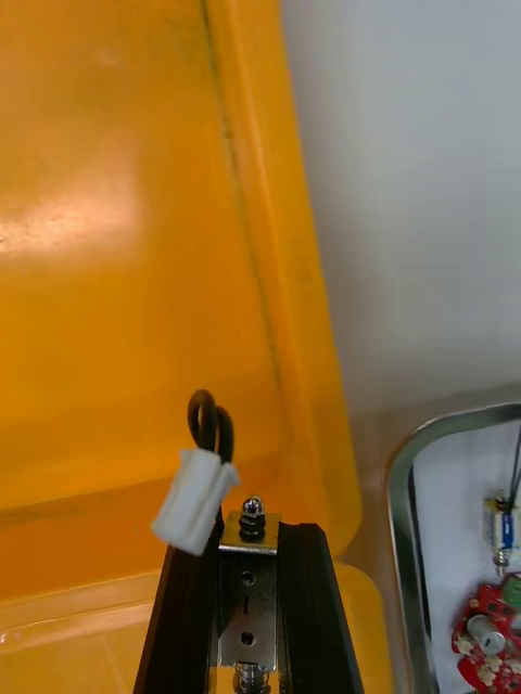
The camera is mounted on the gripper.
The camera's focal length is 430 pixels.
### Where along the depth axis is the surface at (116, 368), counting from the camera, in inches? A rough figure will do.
About 9 in.

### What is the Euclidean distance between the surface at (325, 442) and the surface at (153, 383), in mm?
About 104 mm.

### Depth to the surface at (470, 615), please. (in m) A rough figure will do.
About 0.28 m.

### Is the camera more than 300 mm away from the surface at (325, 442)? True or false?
False.

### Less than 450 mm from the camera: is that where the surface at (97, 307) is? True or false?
True.

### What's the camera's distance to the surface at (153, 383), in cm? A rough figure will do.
About 23 cm.

